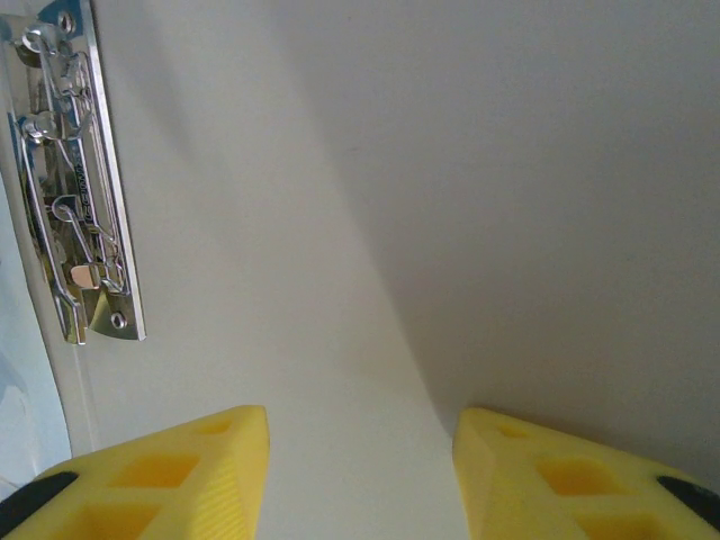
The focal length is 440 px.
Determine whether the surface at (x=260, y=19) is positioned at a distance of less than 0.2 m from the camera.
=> Yes
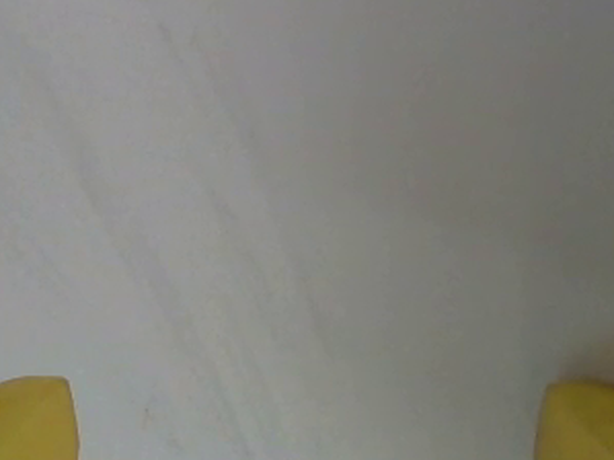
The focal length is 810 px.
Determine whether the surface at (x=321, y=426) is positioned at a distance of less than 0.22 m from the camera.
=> Yes
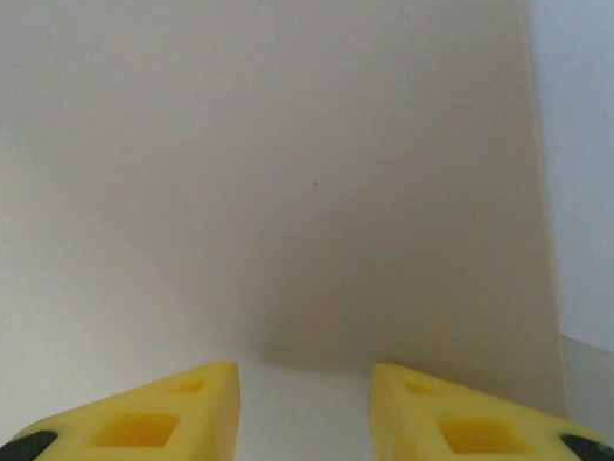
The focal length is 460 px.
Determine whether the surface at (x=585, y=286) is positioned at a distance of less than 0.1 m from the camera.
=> Yes
